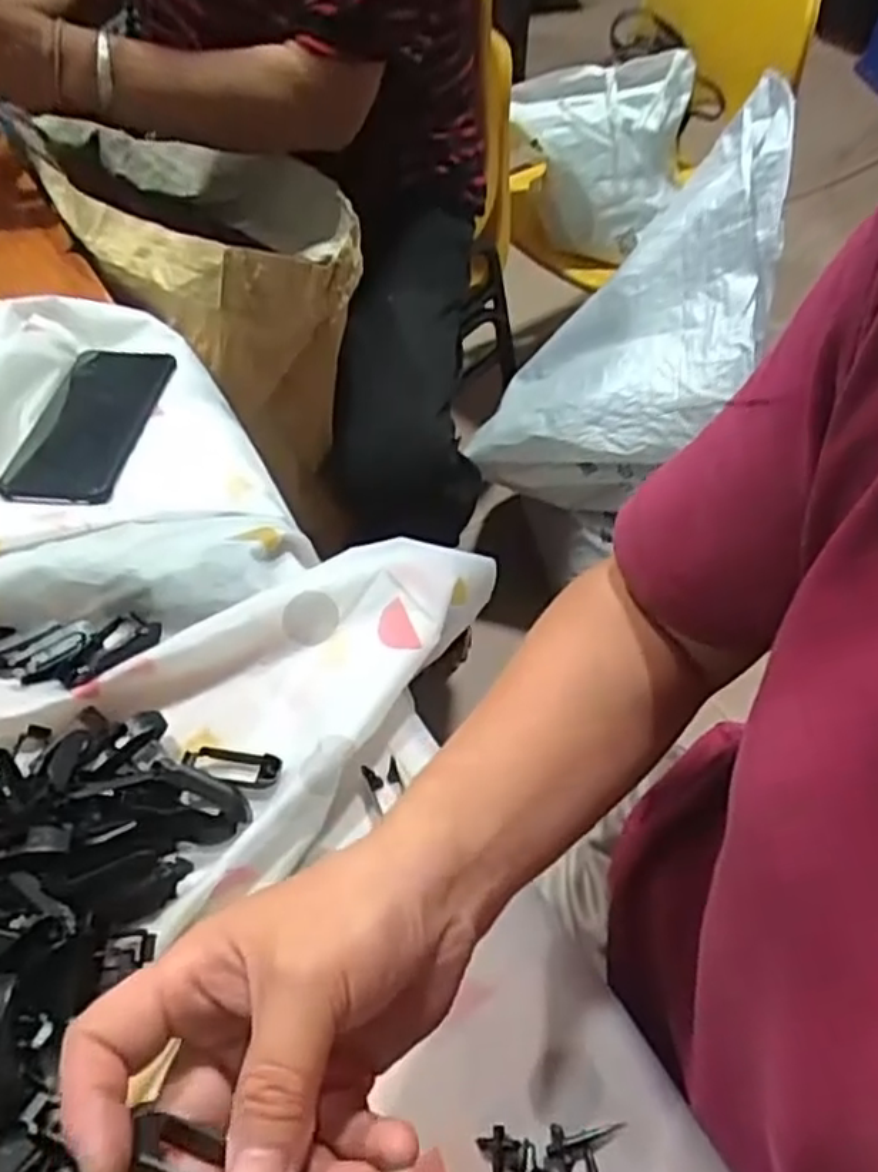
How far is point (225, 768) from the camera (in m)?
0.448
